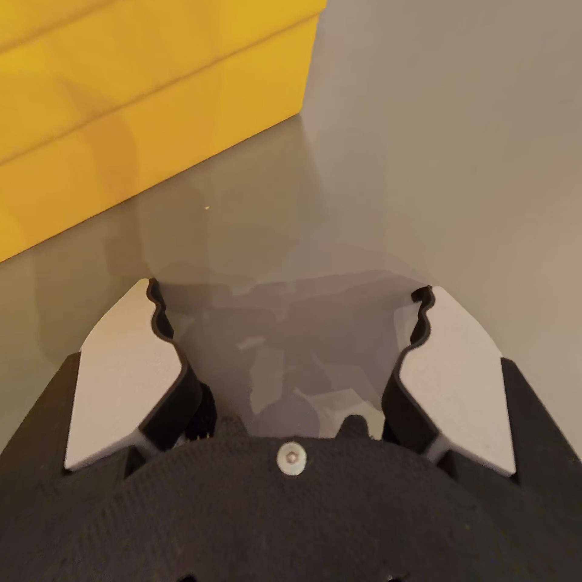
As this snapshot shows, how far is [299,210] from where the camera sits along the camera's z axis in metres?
0.139

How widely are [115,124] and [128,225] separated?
0.184 feet

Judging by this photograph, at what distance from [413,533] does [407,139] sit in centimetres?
17.4

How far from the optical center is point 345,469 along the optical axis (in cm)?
4.8

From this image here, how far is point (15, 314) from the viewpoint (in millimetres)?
129

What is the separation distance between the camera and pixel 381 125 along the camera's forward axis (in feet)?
0.479

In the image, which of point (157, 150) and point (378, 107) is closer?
point (157, 150)

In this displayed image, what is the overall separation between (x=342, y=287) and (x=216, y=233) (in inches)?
3.00

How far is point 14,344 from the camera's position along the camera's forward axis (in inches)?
5.01

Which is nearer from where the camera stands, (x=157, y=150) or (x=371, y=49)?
(x=157, y=150)

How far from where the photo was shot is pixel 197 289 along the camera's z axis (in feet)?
0.436

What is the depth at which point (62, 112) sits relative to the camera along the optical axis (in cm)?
8.0

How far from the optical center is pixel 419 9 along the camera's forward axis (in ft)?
0.509

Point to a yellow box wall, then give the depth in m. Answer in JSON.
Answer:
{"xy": [142, 104], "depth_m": 0.091}

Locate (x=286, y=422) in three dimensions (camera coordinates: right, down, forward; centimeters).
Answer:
(-0.2, 6.7, 12.6)

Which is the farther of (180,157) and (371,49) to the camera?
(371,49)

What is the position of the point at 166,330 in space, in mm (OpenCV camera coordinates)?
(-47, 15, 91)

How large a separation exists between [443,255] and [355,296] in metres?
0.055
